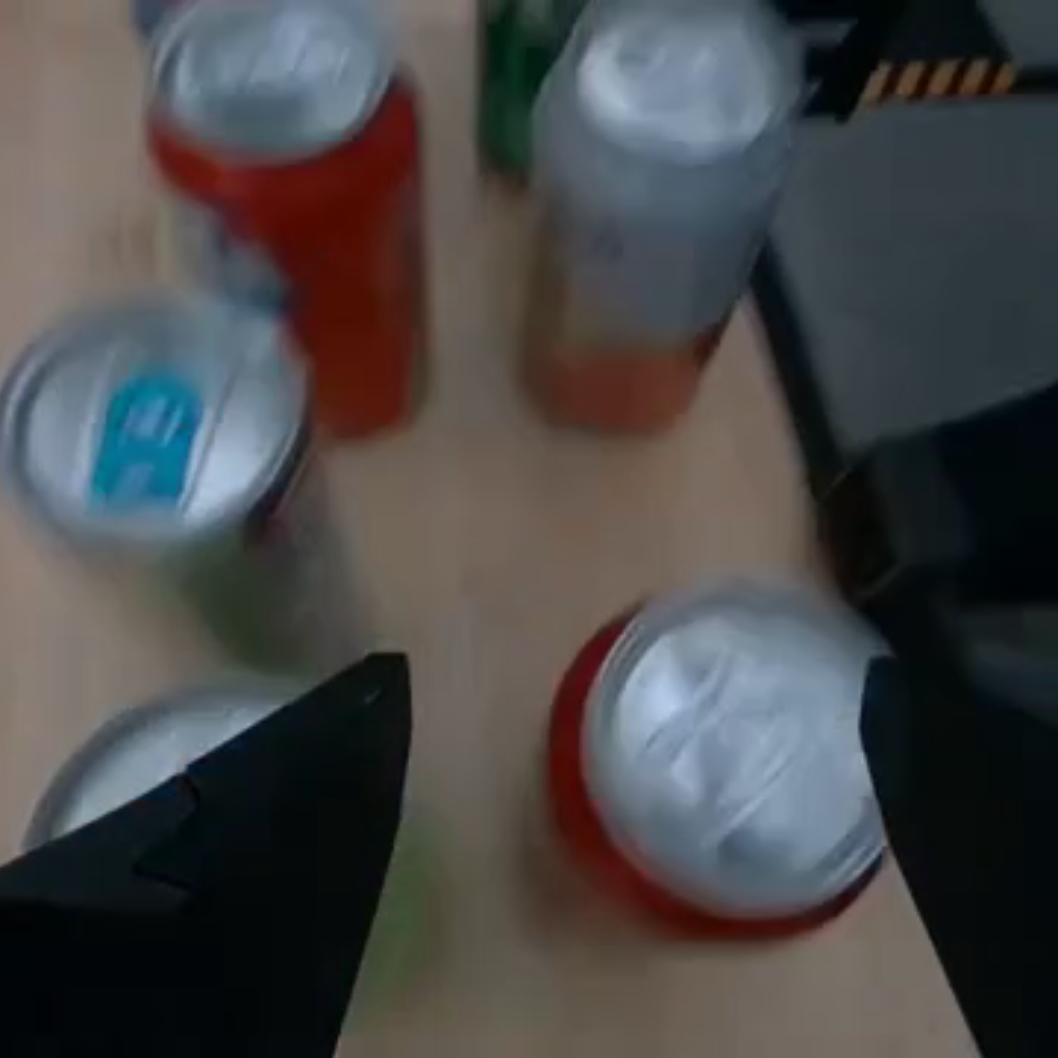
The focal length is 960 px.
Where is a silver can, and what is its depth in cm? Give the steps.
Position in the image: (151, 424)
Opposite edges: (44, 527), (316, 464)
Size in the image = sqrt((316 - 44)^2 + (527 - 464)^2) = 279 px
Actual size ≈ 4.4 cm
Depth = focal length * actual size / size in the image = 960 * 4.4 / 279 = 15.1 cm
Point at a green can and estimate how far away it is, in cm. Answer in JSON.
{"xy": [515, 63], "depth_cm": 31.0}
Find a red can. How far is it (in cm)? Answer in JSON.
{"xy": [280, 107], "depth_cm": 21.0}
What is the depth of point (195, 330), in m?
0.173
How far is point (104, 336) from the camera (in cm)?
17.0
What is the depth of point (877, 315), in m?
0.475
